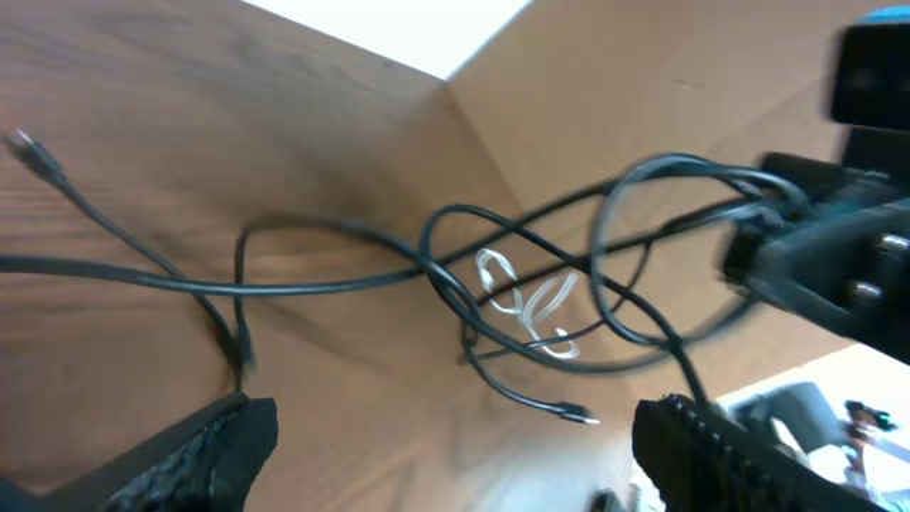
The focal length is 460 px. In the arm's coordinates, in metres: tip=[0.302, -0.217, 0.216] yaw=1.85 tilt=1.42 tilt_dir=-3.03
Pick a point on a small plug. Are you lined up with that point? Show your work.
Small plug: pixel (26, 150)
Spot straight below the gripper: below the image
Error right in the image ≈ -0.149 m
Error up in the image ≈ 0.203 m
Image right, in the arm's axes = (cos(yaw), sin(yaw)) = (cos(1.85), sin(1.85)) = (-0.276, 0.961)
Image up, in the arm's axes = (-sin(yaw), cos(yaw)) = (-0.961, -0.276)
Move = error right · image right + error up · image up = -0.149 · (-0.276, 0.961) + 0.203 · (-0.961, -0.276) = (-0.154, -0.199) m
Goal = tip + move = (0.302, -0.217) + (-0.154, -0.199) = (0.148, -0.416) m
Length of the move = √((-0.154)² + (-0.199)²) = 0.252 m
Lined up (within 0.02 m)? 0.252 ≥ 0.02, so no
